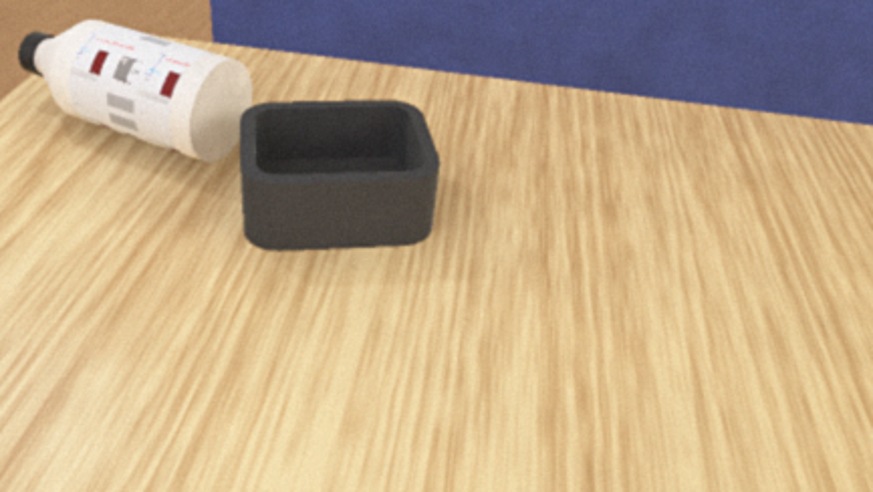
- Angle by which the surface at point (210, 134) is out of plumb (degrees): 0 degrees
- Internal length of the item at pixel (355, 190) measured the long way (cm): 9.4 cm
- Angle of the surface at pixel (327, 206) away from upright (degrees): 0 degrees
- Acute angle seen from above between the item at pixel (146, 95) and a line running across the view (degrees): 23 degrees
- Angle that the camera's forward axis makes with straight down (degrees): 51 degrees
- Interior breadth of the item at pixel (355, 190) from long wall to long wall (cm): 7.2 cm
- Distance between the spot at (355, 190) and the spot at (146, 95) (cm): 15.2 cm
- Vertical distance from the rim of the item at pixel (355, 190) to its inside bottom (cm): 3.7 cm
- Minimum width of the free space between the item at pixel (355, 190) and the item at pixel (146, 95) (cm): 2.4 cm
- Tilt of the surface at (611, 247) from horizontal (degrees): 0 degrees
